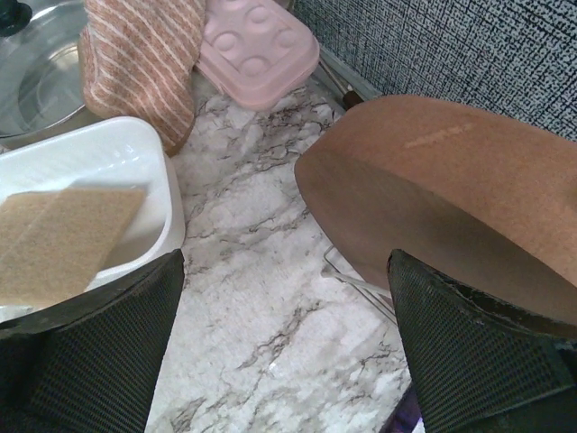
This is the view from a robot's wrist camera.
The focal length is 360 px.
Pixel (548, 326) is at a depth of 72 millimeters.
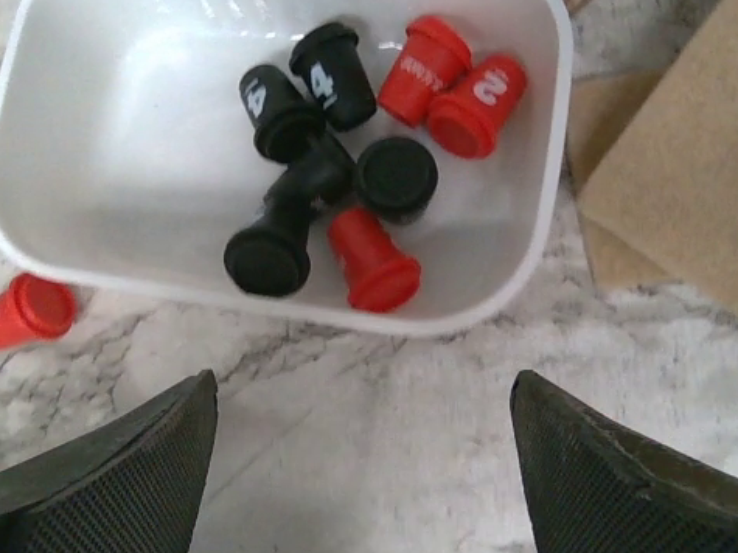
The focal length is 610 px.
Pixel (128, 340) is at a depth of 315 millimeters.
